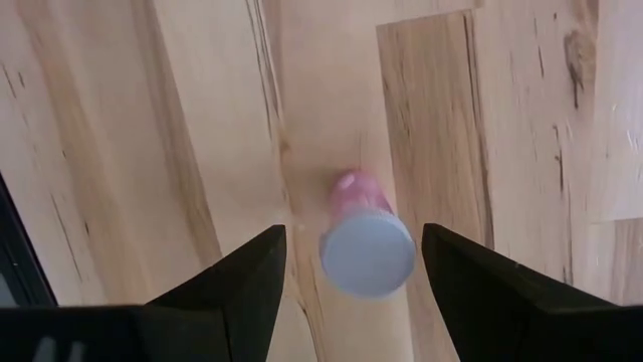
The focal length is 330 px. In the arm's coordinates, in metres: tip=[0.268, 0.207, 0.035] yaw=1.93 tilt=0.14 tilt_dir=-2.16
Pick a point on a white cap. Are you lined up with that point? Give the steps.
White cap: at (367, 247)
Spot straight below the gripper: (360, 235)
Gap right in the image ≈ 0.001 m
Gap up in the image ≈ 0.004 m
Image right, in the arm's axes = (cos(yaw), sin(yaw)) = (cos(1.93), sin(1.93)) = (-0.352, 0.936)
Image up, in the arm's axes = (-sin(yaw), cos(yaw)) = (-0.936, -0.352)
Move = gap right × image right + gap up × image up = 0.001 × (-0.352, 0.936) + 0.004 × (-0.936, -0.352) = (-0.004, 0.000) m
Target = tip + move = (0.268, 0.207) + (-0.004, 0.000) = (0.264, 0.207) m
Length of the move = √((-0.004)² + 0.000²) = 0.004 m
Lined up (within 0.02 m)? 0.004 < 0.02, so yes
